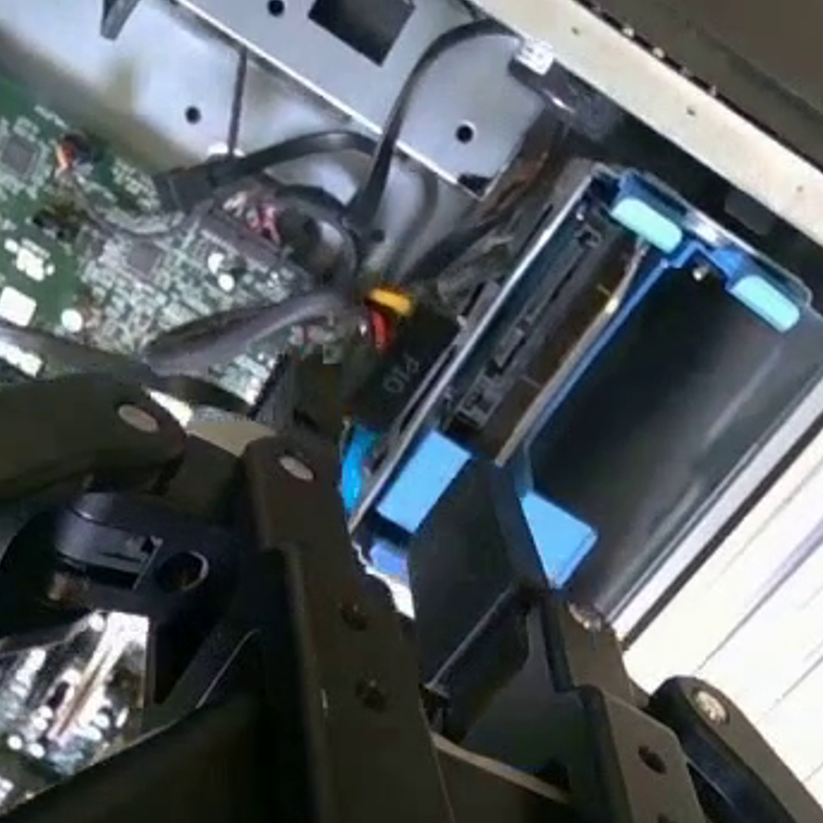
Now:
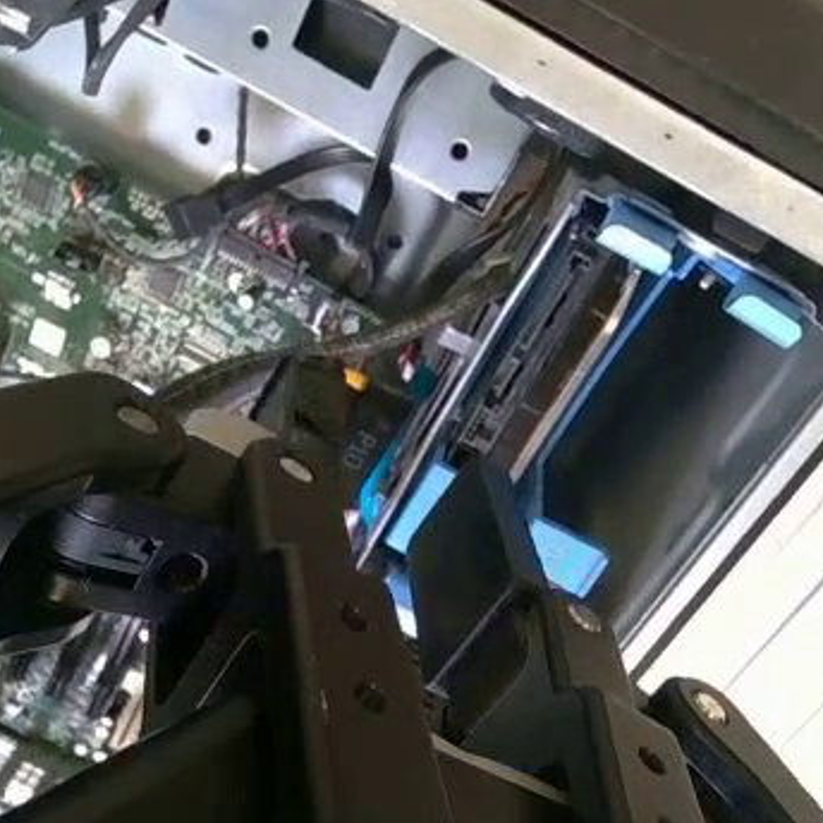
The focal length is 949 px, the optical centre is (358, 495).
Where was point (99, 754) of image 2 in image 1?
[35, 746]
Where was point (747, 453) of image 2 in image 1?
[732, 440]
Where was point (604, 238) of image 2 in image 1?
[617, 212]
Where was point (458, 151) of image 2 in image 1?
[463, 134]
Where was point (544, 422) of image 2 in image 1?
[541, 395]
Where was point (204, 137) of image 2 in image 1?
[193, 116]
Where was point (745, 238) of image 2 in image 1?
[753, 219]
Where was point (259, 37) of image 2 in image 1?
[275, 4]
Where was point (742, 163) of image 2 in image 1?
[759, 144]
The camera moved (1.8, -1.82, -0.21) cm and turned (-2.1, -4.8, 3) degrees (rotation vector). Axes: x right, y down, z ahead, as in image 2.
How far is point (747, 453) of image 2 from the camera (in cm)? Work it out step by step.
In image 1: (732, 440)
Lens distortion: small
With the camera's turn undone = (732, 440) rotated by (2.1, 4.8, -3) degrees = (824, 380)
Parallax in x = 824 - 747 = 77 px
Pixels from centre = 824 - 358 = 466 px
Depth = (focal length × move right - pixels from centre × move ahead) / parallax = (949 × 1.8 - 466 × (-0.21)) / 77 = (1708.2 - (-97.86)) / 77 = 1806.06 / 77 = 23.5 cm
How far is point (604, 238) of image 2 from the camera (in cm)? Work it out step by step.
In image 1: (617, 212)
Lens distortion: small
With the camera's turn undone = (617, 212) rotated by (2.1, 4.8, -3) degrees = (691, 150)
Parallax in y = 150 - 238 = -88 px
Pixels from centre = 150 - 495 = -345 px
Depth = (focal length × move down - pixels from centre × move ahead) / parallax = (949 × (-1.82) - (-345) × (-0.21)) / (-88) = (-1727.18 - 72.45) / (-88) = -1799.63 / (-88) = 20.5 cm
